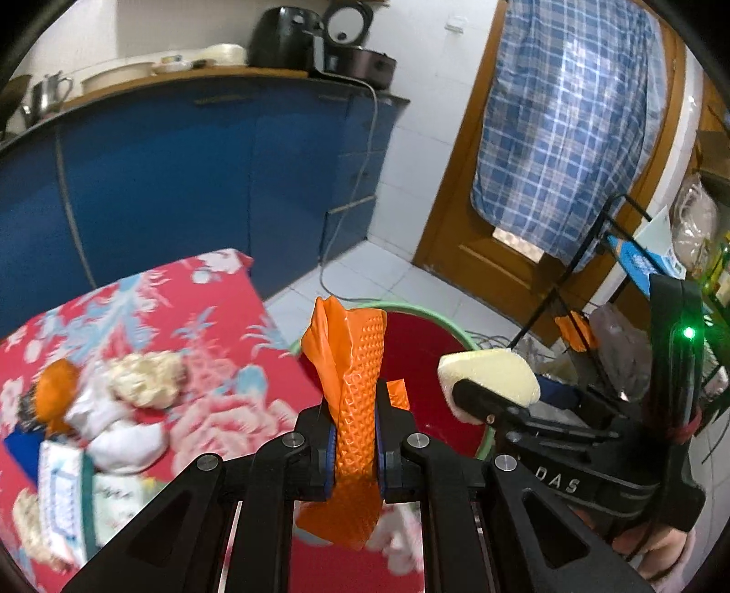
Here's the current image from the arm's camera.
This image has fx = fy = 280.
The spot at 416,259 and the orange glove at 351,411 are 1385 mm apart.
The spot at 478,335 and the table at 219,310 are 1126 mm apart.
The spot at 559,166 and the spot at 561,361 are 768 mm apart.
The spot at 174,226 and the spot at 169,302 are 383 mm apart.
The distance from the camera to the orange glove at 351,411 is 87 mm.
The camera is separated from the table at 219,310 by 269 mm.
